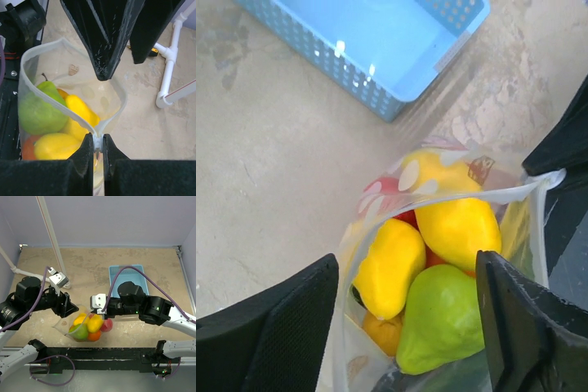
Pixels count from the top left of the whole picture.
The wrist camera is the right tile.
- fingers to the green pear @ (x=444, y=313) forward along the approach axis: 1.9 cm
- the basket @ (x=382, y=42) separation from fingertips: 44.0 cm
- sideways alignment to the green pear @ (x=444, y=313): 1.7 cm to the right
